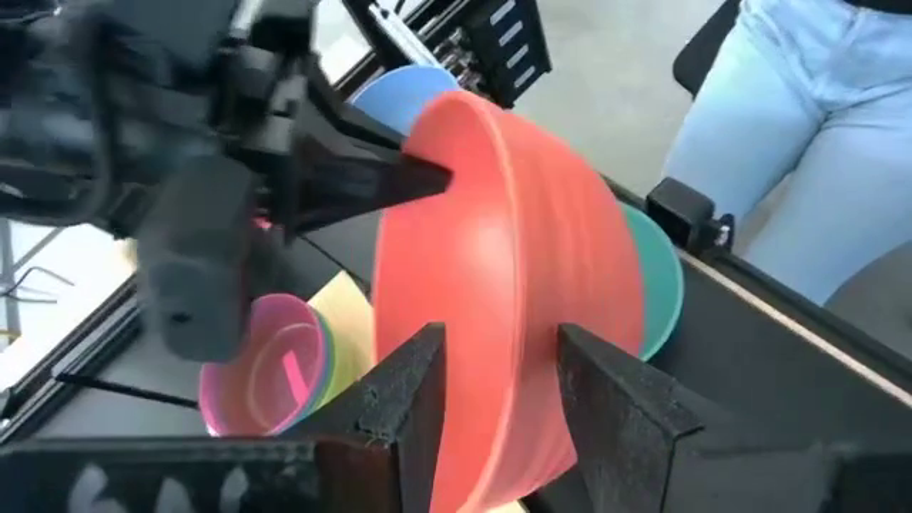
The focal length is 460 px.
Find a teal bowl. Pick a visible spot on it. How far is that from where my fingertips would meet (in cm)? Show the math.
Where the fingertips would meet: pixel (503, 341), depth ≈ 11.0 cm
Teal bowl: pixel (660, 264), depth ≈ 34.5 cm
Forward = object depth - fingertip depth = 34.5 - 11.0 = 23.5 cm
Right of the fingertips ≈ 14.0 cm
Down from the fingertips ≈ -1.7 cm
Straight-line distance = √(forward² + right² + down²) = √(23.5² + 14.0² + (-1.7)²) = 27.4 cm
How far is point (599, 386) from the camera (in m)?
0.08
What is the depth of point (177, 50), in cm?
15.7
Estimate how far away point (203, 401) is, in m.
0.37
